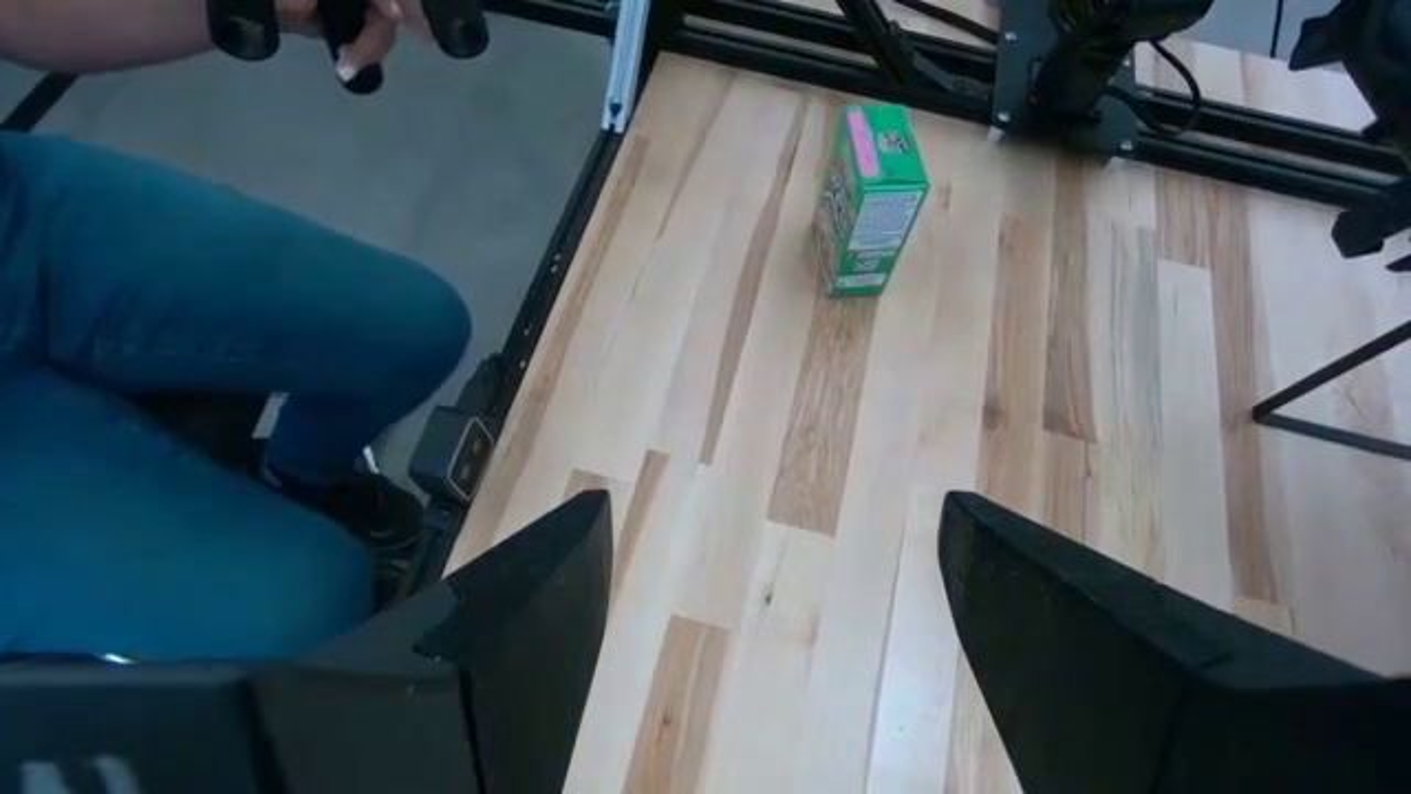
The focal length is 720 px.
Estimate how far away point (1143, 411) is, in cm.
52.5
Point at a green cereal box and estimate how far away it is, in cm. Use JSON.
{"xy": [874, 179], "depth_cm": 44.2}
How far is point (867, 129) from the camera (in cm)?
45.9
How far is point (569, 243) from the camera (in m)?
0.554
